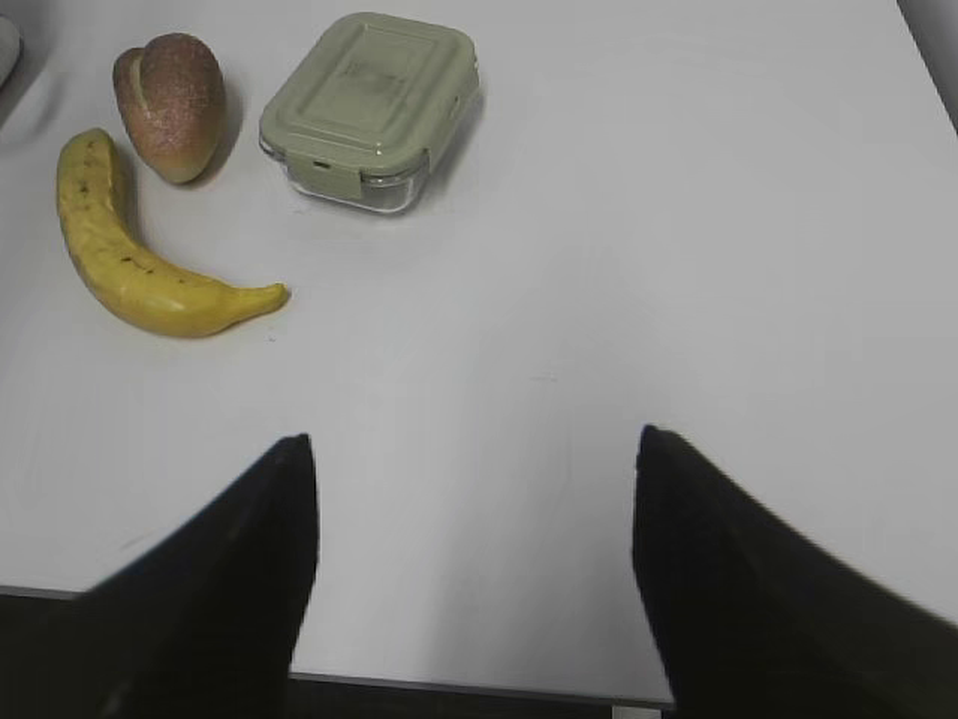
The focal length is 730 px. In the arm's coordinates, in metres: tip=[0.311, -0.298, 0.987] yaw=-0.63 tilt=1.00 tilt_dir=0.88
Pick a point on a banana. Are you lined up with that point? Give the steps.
Banana: pixel (126, 255)
Where the gripper would land, going straight down: (419, 684)
Error right in the image ≈ -0.160 m
Error up in the image ≈ 0.205 m
Image right, in the arm's axes = (cos(yaw), sin(yaw)) = (cos(-0.63), sin(-0.63)) = (0.808, -0.589)
Image up, in the arm's axes = (-sin(yaw), cos(yaw)) = (0.589, 0.808)
Move = error right * image right + error up * image up = -0.160 * (0.808, -0.589) + 0.205 * (0.589, 0.808) = (-0.009, 0.260) m
Goal = tip + move = (0.311, -0.298) + (-0.009, 0.260) = (0.302, -0.038) m
Length of the move = sqrt((-0.009)^2 + 0.260^2) = 0.260 m
Lined up (within 0.02 m)? 0.260 >= 0.02, so no
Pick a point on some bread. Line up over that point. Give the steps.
Bread: pixel (174, 102)
Where the gripper would land, going straight down: (419, 684)
Error right in the image ≈ -0.153 m
Error up in the image ≈ 0.314 m
Image right, in the arm's axes = (cos(yaw), sin(yaw)) = (cos(-0.63), sin(-0.63)) = (0.808, -0.589)
Image up, in the arm's axes = (-sin(yaw), cos(yaw)) = (0.589, 0.808)
Move = error right * image right + error up * image up = -0.153 * (0.808, -0.589) + 0.314 * (0.589, 0.808) = (0.061, 0.344) m
Goal = tip + move = (0.311, -0.298) + (0.061, 0.344) = (0.372, 0.046) m
Length of the move = sqrt(0.061^2 + 0.344^2) = 0.349 m
Lined up already (within 0.02 m)? 0.349 >= 0.02, so no
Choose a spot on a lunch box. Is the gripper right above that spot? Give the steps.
Lunch box: pixel (371, 105)
Where the gripper would land, going straight down: (419, 684)
Error right in the image ≈ -0.036 m
Error up in the image ≈ 0.303 m
Image right, in the arm's axes = (cos(yaw), sin(yaw)) = (cos(-0.63), sin(-0.63)) = (0.808, -0.589)
Image up, in the arm's axes = (-sin(yaw), cos(yaw)) = (0.589, 0.808)
Move = error right * image right + error up * image up = -0.036 * (0.808, -0.589) + 0.303 * (0.589, 0.808) = (0.149, 0.266) m
Goal = tip + move = (0.311, -0.298) + (0.149, 0.266) = (0.460, -0.032) m
Length of the move = sqrt(0.149^2 + 0.266^2) = 0.305 m
Lined up (within 0.02 m)? 0.305 >= 0.02, so no
